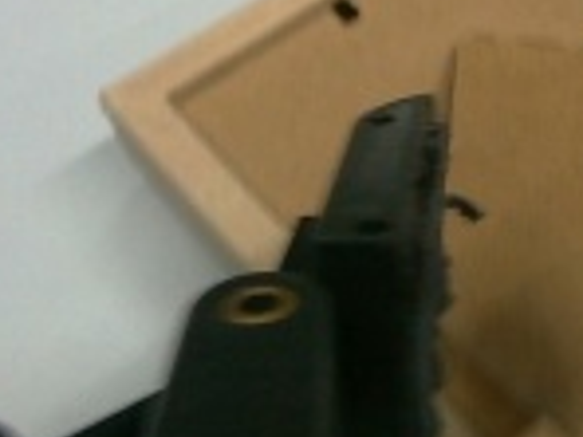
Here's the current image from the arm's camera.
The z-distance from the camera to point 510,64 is 16.6cm.
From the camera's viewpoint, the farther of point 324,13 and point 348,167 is point 324,13.
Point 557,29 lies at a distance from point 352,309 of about 11.7cm.
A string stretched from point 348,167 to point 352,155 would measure 0.3cm.
